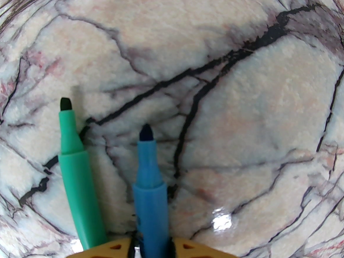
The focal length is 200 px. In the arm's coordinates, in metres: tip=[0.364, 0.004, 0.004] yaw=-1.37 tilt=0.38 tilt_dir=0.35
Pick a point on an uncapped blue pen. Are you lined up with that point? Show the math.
Uncapped blue pen: pixel (149, 197)
Where the gripper would land: (157, 230)
Gap right in the picture ~ -0.002 m
Gap up in the picture ~ 0.024 m
Picture right, in the arm's axes = (cos(yaw), sin(yaw)) = (cos(-1.37), sin(-1.37)) = (0.199, -0.980)
Picture up, in the arm's axes = (-sin(yaw), cos(yaw)) = (0.980, 0.199)
Move = gap right * picture right + gap up * picture up = -0.002 * (0.199, -0.980) + 0.024 * (0.980, 0.199) = (0.023, 0.007) m
Goal = tip + move = (0.364, 0.004) + (0.023, 0.007) = (0.387, 0.011) m
Distance to move = sqrt(0.023**2 + 0.007**2) = 0.024 m
Lined up (within 0.02 m)? 0.024 >= 0.02, so no
